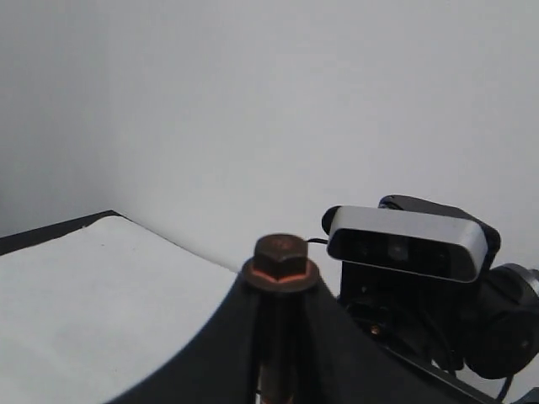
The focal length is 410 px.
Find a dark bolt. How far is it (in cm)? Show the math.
Location: (280, 257)
Edges: (255, 255), (307, 258)
Size in the image = √((307 - 255)² + (258 - 255)²) = 52 px
Physical size ≈ 1.3 cm
Depth = focal length · physical size / size in the image = 410 · 1.3 / 52 = 10.2 cm
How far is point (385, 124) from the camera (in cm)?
57.2
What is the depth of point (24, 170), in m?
0.838
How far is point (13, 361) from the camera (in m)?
0.413
